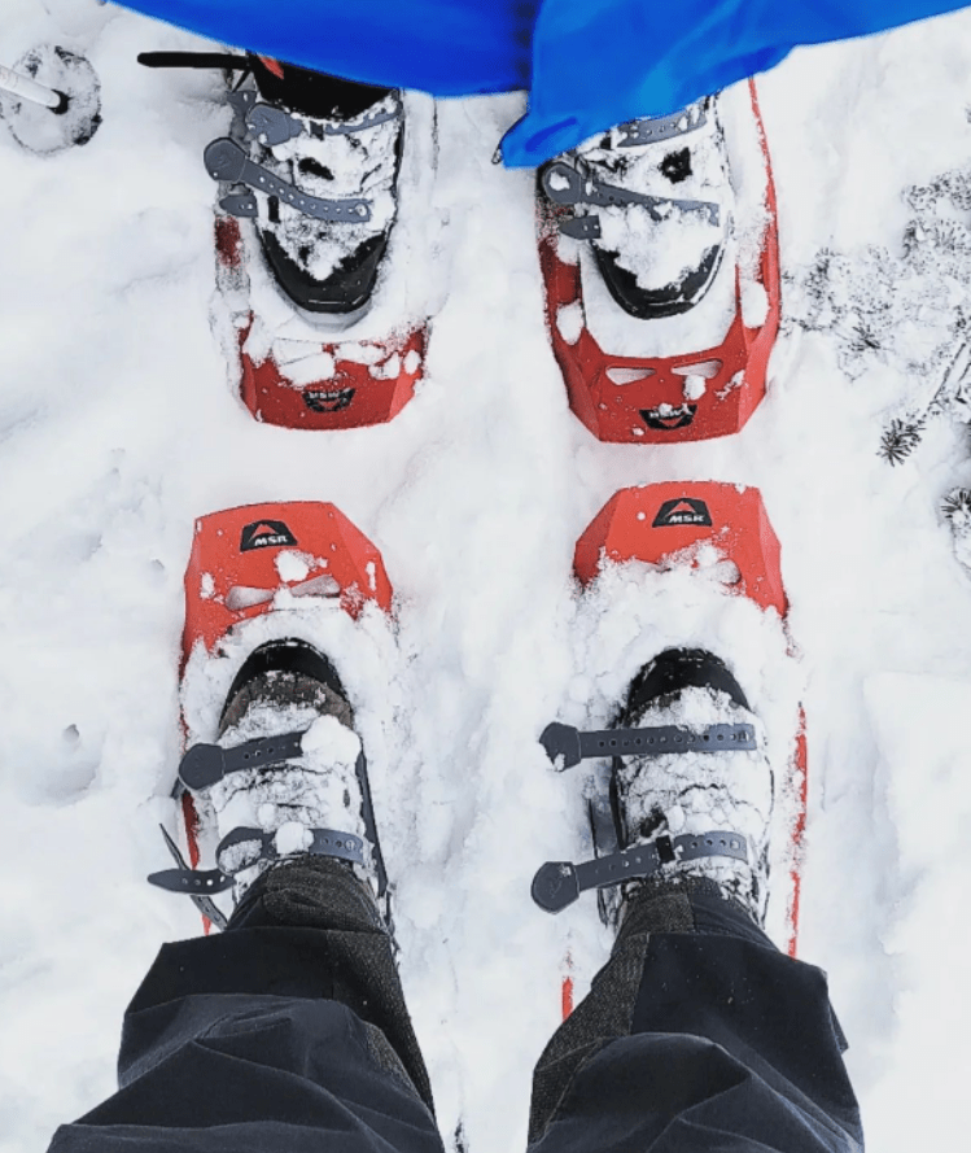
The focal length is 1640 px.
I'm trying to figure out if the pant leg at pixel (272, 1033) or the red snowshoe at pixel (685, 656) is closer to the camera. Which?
The pant leg
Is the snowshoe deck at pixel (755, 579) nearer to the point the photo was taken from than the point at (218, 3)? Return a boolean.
False
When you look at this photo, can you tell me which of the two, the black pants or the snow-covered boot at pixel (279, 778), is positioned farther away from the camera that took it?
The snow-covered boot
